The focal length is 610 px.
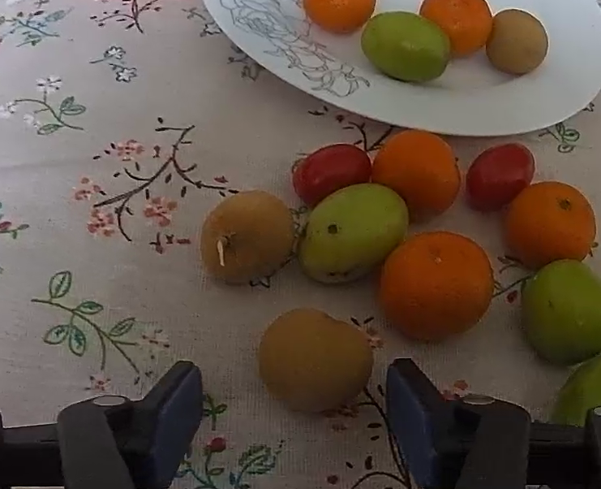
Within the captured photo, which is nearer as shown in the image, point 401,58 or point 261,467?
point 261,467

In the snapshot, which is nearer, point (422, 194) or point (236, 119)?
point (422, 194)

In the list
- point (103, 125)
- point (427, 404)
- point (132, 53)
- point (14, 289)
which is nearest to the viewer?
point (427, 404)

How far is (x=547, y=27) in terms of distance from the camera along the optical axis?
0.880 ft

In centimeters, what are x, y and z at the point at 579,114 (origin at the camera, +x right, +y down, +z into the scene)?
(12.4, -5.7, 24.6)

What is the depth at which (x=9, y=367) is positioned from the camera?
0.17 metres

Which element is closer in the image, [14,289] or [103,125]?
[14,289]

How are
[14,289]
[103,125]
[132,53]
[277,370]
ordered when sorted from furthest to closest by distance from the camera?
[132,53], [103,125], [14,289], [277,370]

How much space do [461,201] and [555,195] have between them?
36 millimetres

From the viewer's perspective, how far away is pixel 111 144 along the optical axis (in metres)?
0.21

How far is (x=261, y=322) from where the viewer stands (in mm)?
182

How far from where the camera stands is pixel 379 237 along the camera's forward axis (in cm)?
17.8

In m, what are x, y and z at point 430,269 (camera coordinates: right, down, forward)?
(0.036, 0.007, 0.168)

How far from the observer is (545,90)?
0.24 m

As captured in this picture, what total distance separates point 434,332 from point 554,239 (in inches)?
2.03

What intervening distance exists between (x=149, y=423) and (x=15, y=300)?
98 millimetres

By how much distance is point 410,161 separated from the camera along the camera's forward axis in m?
0.19

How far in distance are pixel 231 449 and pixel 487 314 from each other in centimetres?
9.1

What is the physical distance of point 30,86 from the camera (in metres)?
0.23

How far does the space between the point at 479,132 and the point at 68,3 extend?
201mm

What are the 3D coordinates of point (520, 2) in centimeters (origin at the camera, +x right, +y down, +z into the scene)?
(11.3, -12.4, 28.0)

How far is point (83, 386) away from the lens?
16.5 cm

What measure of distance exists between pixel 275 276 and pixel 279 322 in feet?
0.10
